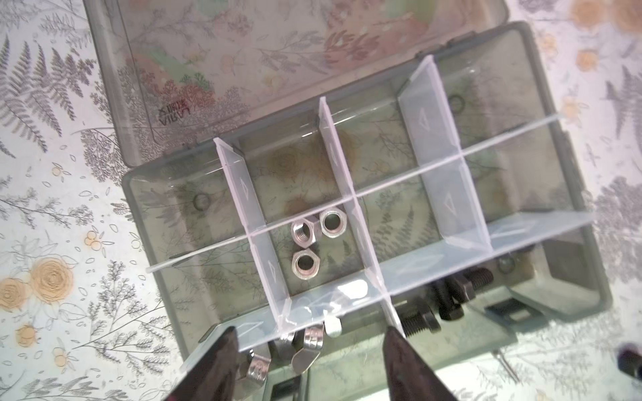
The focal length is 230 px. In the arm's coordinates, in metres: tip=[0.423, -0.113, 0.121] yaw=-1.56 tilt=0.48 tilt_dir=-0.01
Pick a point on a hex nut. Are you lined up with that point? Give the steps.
Hex nut: at (333, 218)
Going straight down, the gripper lands at: (313, 272)
Error right in the image ~ 0.017 m
Error up in the image ~ 0.043 m
Image right, in the arm's axes = (cos(yaw), sin(yaw)) = (cos(-1.56), sin(-1.56)) = (0.011, -1.000)
Image up, in the arm's axes = (-sin(yaw), cos(yaw)) = (1.000, 0.011)
Move = error right * image right + error up * image up = 0.017 * (0.011, -1.000) + 0.043 * (1.000, 0.011) = (0.043, -0.017) m
Goal = tip + move = (0.423, -0.113) + (0.043, -0.017) = (0.466, -0.130) m
Length of the move = sqrt(0.043**2 + (-0.017)**2) = 0.046 m
Lined up (within 0.02 m)? 0.046 >= 0.02, so no
